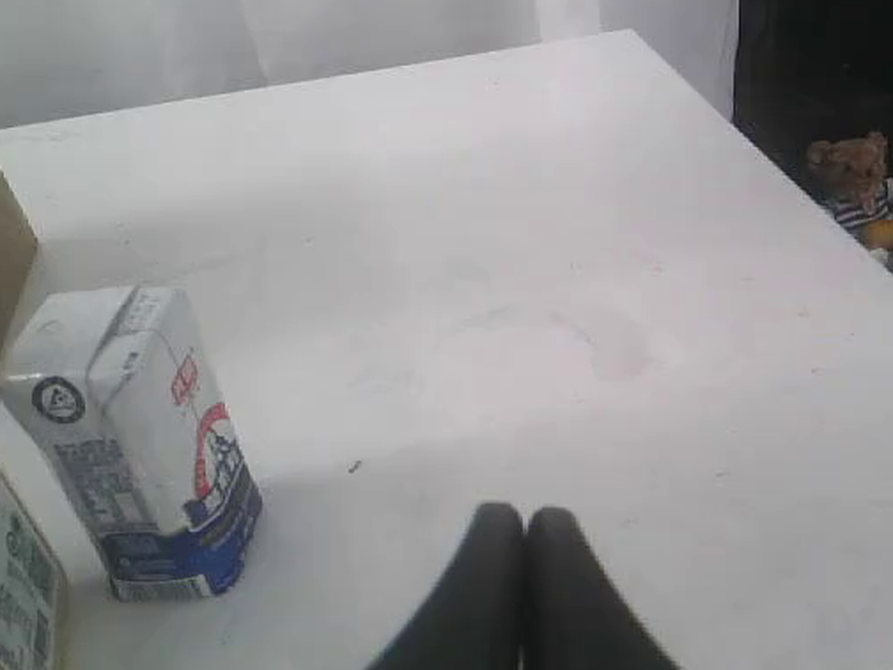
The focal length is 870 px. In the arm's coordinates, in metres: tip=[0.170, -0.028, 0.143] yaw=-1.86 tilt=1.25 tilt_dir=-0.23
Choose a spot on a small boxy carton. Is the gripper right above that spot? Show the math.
Small boxy carton: pixel (140, 438)
Where the gripper would land: below the image
Offset right in the image ≈ -0.125 m
Offset up in the image ≈ 0.113 m
Image right, in the arm's axes = (cos(yaw), sin(yaw)) = (cos(-1.86), sin(-1.86)) = (-0.285, -0.958)
Image up, in the arm's axes = (-sin(yaw), cos(yaw)) = (0.958, -0.285)
Move = offset right × image right + offset up × image up = -0.125 × (-0.285, -0.958) + 0.113 × (0.958, -0.285) = (0.144, 0.088) m
Target = tip + move = (0.170, -0.028) + (0.144, 0.088) = (0.314, 0.060) m
Distance to move = √(0.144² + 0.088²) = 0.169 m
Lined up (within 0.02 m)? 0.169 ≥ 0.02, so no
